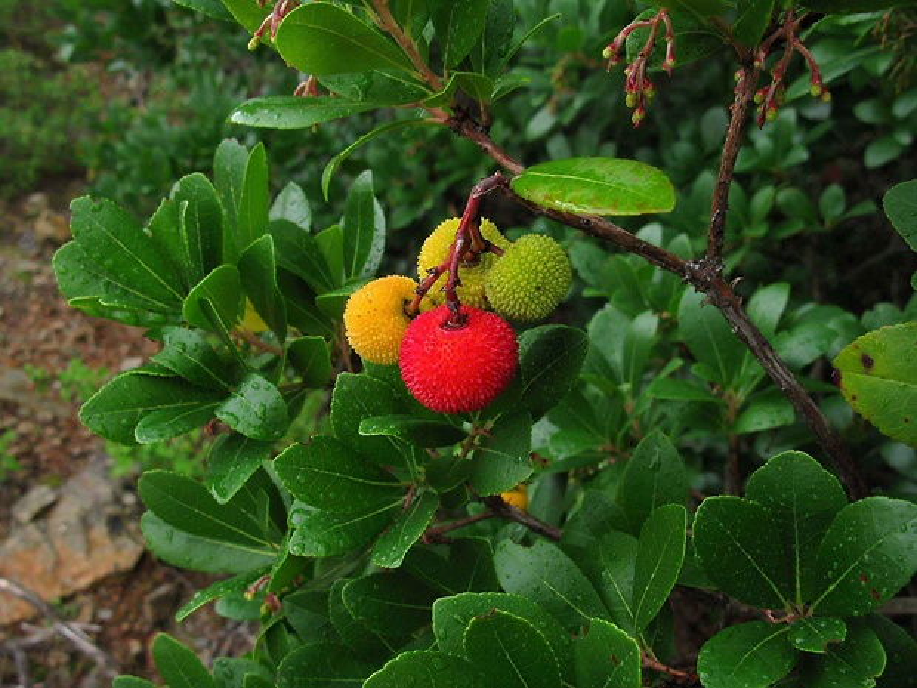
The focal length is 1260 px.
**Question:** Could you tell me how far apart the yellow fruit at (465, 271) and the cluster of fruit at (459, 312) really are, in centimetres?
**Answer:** approx. 1.8 cm

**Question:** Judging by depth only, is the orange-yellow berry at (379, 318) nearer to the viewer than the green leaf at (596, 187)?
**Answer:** no

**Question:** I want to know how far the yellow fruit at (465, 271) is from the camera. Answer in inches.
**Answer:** approx. 10.2 in

